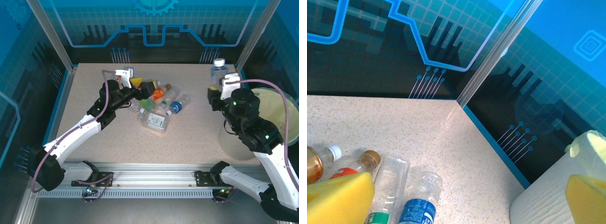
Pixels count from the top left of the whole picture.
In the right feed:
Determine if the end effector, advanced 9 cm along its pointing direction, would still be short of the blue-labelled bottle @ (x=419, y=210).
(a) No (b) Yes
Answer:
(b) Yes
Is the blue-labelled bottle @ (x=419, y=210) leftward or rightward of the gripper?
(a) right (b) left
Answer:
(b) left
